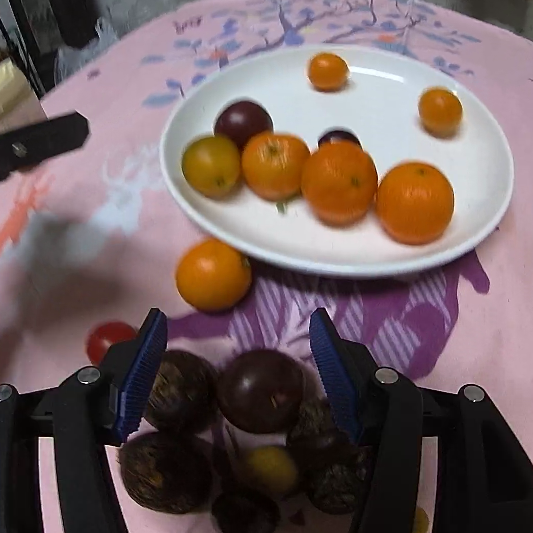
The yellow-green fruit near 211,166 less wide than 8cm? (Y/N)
Y
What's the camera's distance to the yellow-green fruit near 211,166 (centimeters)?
About 17.9cm
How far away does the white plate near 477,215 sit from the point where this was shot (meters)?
About 0.142m
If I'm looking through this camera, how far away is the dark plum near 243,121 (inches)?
About 7.8in
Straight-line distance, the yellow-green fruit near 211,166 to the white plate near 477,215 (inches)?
About 6.3in
